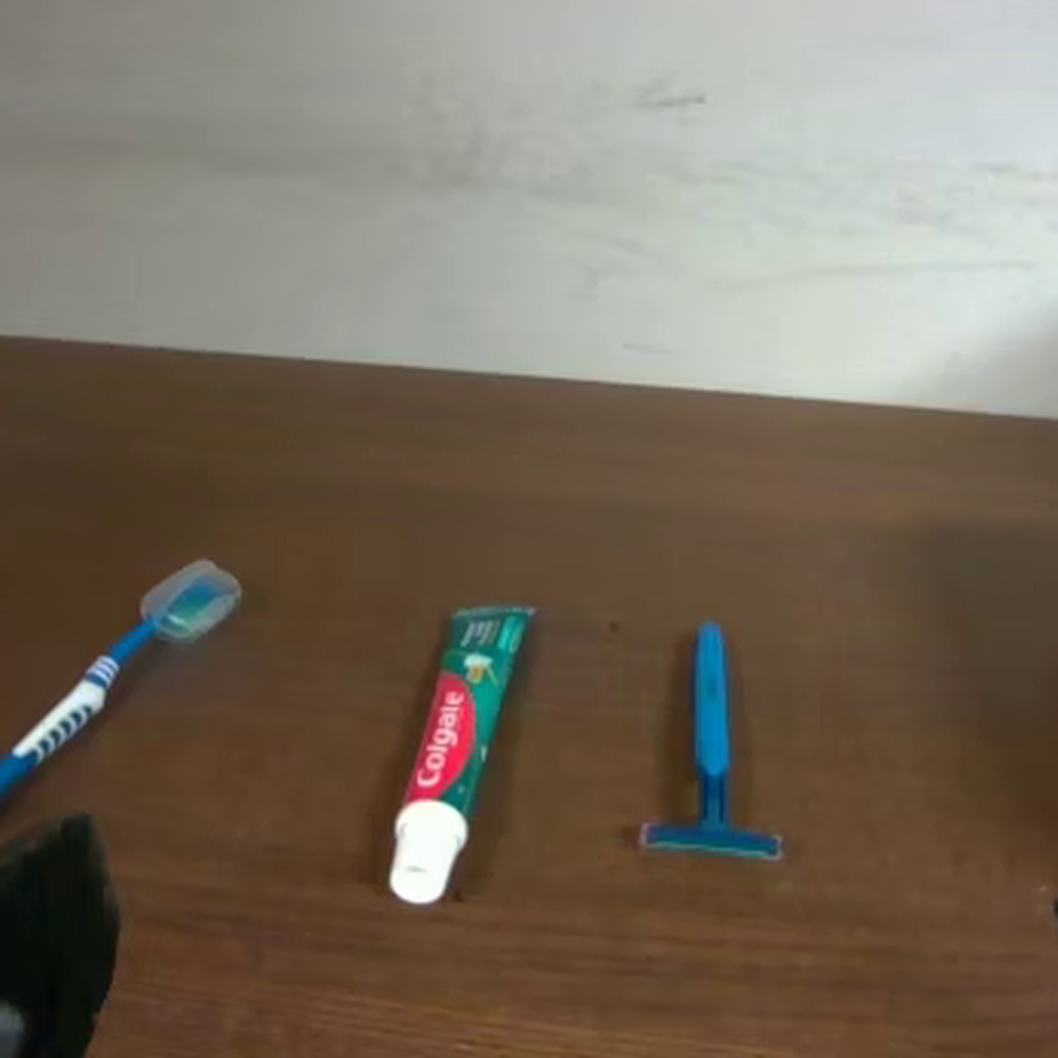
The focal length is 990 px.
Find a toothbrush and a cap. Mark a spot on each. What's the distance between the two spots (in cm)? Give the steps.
Toothbrush: pixel (193, 599), depth ~ 39.1 cm
Cap: pixel (431, 830), depth ~ 28.6 cm
Difference in the image plane ~ 12.6 cm
Depth difference = 39.1 - 28.6 = 10.5 cm
Distance = sqrt(difference in the image plane**2 + depth difference**2) = sqrt(12.6**2 + 10.5**2) = 16.4 cm
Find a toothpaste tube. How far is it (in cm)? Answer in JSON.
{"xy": [486, 629], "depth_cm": 38.0}
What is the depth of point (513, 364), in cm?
63.2
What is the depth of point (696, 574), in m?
0.445
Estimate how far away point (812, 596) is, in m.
0.435
